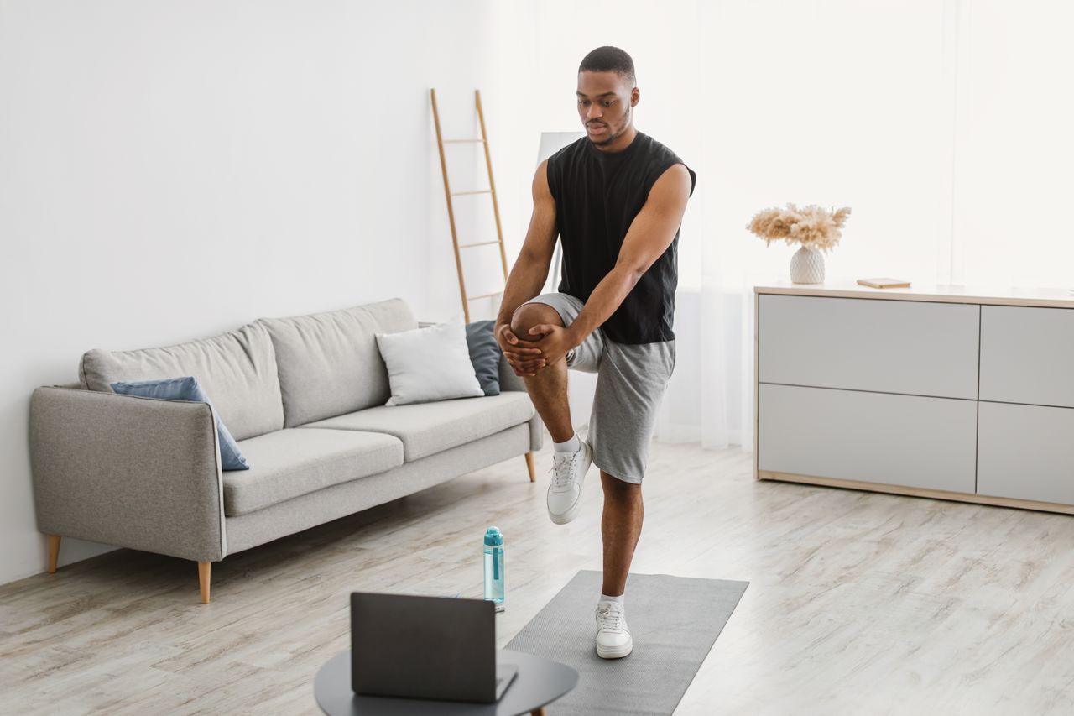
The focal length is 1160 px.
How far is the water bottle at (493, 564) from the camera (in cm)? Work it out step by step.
Opposite edges: (497, 527), (496, 611)
Real span ≈ 26.8 cm
Span in pixels = sqrt((497 - 496)^2 + (611 - 527)^2) = 84 px
Depth = focal length * real span / span in pixels = 1160 * 26.8 / 84 = 370.1 cm
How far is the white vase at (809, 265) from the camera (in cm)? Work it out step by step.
Opposite edges: (807, 246), (807, 285)
Real span ≈ 17.1 cm
Span in pixels = 285 - 246 = 39 px
Depth = focal length * real span / span in pixels = 1160 * 17.1 / 39 = 508.6 cm
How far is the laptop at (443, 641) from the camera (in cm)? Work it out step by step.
Opposite edges: (350, 662), (516, 673)
Real span ≈ 30.8 cm
Span in pixels = sqrt((516 - 350)^2 + (673 - 662)^2) = 166 px
Depth = focal length * real span / span in pixels = 1160 * 30.8 / 166 = 215.2 cm
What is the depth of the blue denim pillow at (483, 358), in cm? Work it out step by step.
Opposite edges: (478, 321), (494, 395)
Real span ≈ 34.3 cm
Span in pixels = sqrt((494 - 478)^2 + (395 - 321)^2) = 76 px
Depth = focal length * real span / span in pixels = 1160 * 34.3 / 76 = 523.5 cm
